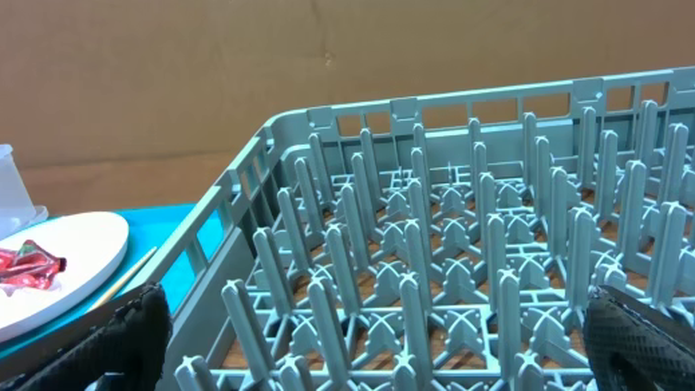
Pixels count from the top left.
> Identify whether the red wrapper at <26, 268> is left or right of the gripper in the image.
Left
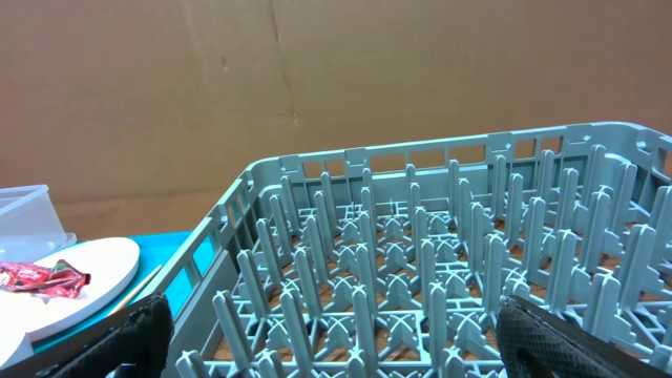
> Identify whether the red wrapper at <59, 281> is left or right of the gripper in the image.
Left
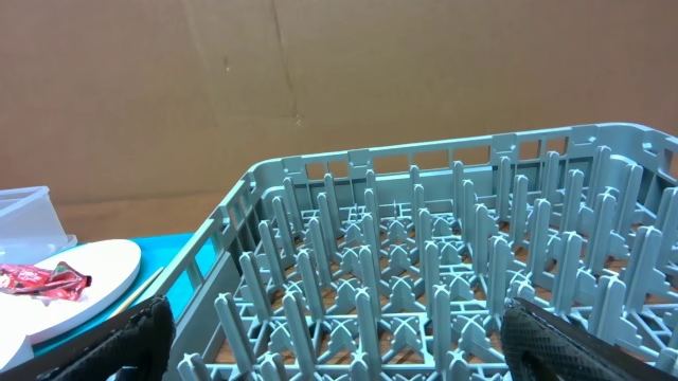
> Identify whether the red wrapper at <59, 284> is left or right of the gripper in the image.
Left
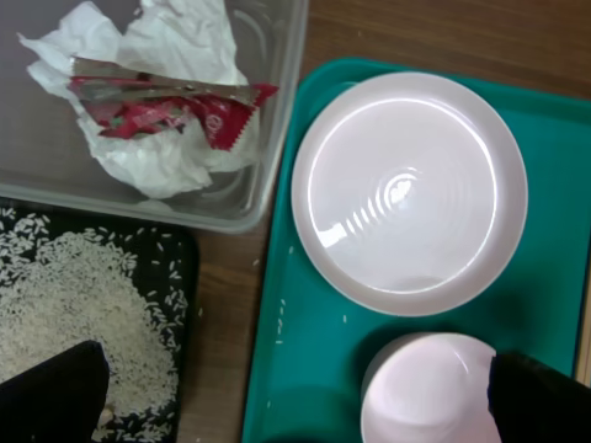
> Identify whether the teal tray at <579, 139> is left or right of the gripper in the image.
Right
